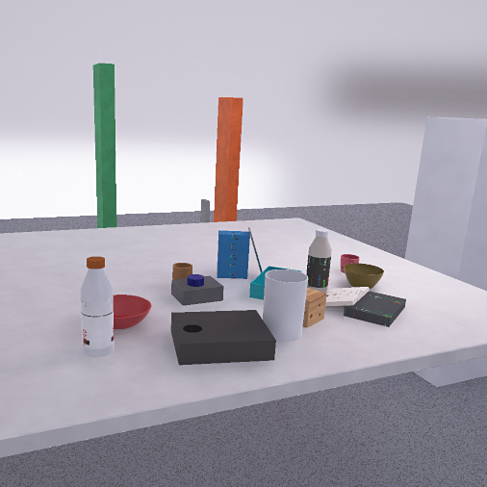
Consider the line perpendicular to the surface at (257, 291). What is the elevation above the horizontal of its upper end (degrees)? around 0°
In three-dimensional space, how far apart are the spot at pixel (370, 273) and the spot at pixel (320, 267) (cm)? around 19.2 centimetres
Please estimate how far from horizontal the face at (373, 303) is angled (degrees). around 0°
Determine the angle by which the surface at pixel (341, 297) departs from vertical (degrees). around 74°
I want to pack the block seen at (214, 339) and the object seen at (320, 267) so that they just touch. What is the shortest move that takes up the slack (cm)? around 26.5 centimetres
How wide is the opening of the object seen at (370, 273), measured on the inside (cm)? around 9.5 centimetres
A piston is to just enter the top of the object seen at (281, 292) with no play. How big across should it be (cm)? around 7.7 centimetres
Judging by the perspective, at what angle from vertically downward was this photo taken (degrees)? around 75°
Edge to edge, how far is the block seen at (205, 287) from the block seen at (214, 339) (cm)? around 12.8 centimetres
